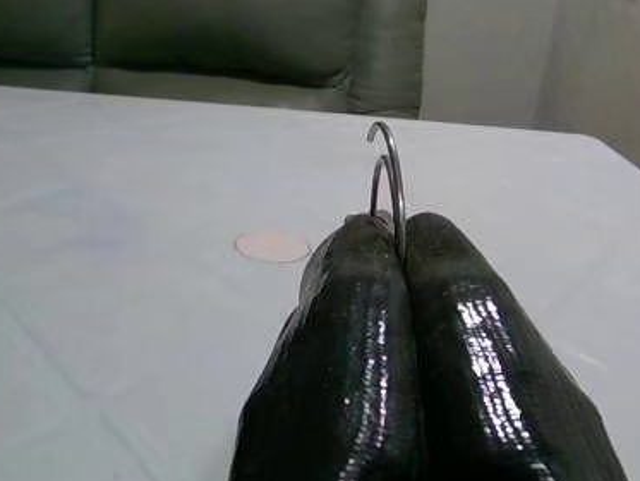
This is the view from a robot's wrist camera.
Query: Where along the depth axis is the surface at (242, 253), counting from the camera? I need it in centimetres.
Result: Approx. 43.6cm
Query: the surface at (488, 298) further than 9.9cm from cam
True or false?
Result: False
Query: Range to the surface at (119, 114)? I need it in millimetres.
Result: Approx. 829mm
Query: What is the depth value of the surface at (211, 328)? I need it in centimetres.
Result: Approx. 35.2cm
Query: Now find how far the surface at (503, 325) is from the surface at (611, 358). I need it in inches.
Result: Approx. 12.9in
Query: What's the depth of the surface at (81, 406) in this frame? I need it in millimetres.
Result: Approx. 287mm
